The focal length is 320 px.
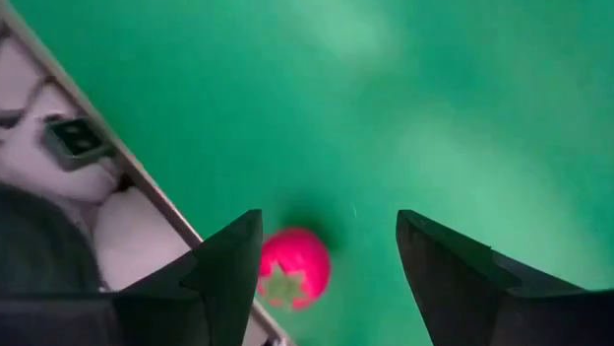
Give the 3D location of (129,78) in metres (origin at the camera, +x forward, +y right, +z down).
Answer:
(0.332, -0.185, -0.099)

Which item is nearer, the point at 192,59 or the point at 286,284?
the point at 286,284

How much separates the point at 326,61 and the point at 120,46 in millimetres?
219

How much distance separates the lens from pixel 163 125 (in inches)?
13.20

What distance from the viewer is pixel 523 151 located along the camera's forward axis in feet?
0.736

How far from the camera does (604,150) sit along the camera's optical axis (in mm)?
207

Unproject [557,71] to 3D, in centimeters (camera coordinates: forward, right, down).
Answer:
(20.3, 16.2, -6.5)

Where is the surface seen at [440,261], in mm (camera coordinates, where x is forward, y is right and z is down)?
(81, 34, 23)

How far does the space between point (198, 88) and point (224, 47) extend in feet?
0.160

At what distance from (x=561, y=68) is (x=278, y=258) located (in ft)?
0.787

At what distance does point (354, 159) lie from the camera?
0.272 meters

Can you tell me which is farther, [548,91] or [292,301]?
[292,301]

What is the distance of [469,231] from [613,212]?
90 mm

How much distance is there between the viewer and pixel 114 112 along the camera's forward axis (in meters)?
0.355

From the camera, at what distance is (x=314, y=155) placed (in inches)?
11.19

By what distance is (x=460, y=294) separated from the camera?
0.073m

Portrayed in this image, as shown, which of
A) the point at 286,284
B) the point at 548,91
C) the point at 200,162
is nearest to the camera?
the point at 548,91

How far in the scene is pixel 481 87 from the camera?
22.2 centimetres

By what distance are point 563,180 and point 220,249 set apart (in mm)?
247

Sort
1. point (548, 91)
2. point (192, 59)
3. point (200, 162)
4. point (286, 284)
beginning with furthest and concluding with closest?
point (200, 162) → point (192, 59) → point (286, 284) → point (548, 91)

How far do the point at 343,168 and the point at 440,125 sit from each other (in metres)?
0.085

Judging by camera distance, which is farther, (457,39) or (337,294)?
(337,294)

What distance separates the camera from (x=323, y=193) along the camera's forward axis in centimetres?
29.3
